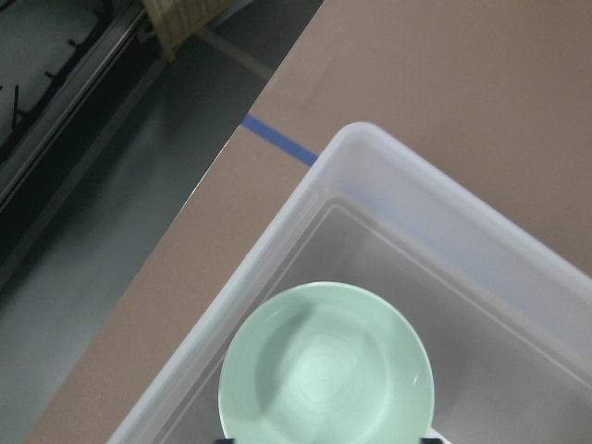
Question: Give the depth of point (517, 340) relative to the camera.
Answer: 30.4 cm

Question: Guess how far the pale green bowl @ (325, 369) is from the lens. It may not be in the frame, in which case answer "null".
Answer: 29.5 cm

